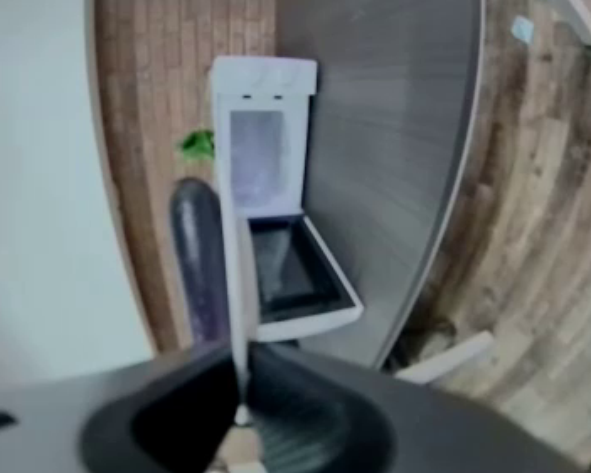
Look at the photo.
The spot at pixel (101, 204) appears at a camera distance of 75.4 cm.
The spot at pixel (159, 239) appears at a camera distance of 103.7 cm.
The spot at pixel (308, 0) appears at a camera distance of 53.2 cm.
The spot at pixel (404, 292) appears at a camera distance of 41.6 cm.
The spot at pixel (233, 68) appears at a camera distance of 48.7 cm.
